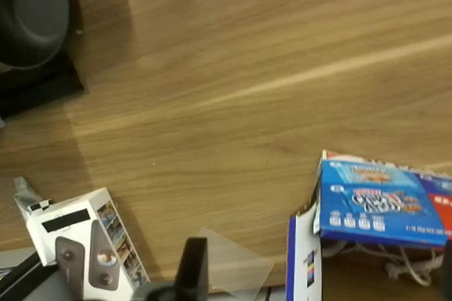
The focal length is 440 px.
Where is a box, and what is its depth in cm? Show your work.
Pixel: (78, 233)
Edges: (60, 268), (129, 235)
Size in pixels = sqrt((129 - 60)^2 + (268 - 235)^2) = 76 px
Physical size: about 12.3 cm
Distance = focal length * physical size / size in pixels = 440 * 12.3 / 76 = 71.2 cm
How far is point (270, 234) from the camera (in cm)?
69.9
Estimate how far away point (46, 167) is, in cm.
73.3
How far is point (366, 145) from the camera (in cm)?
61.9
